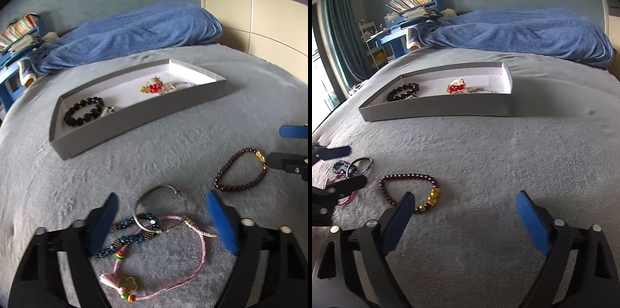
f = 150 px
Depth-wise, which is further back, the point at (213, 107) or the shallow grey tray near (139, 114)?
The point at (213, 107)
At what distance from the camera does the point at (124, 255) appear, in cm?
Around 9.8 cm
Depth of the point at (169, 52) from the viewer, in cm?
Around 56.7 cm
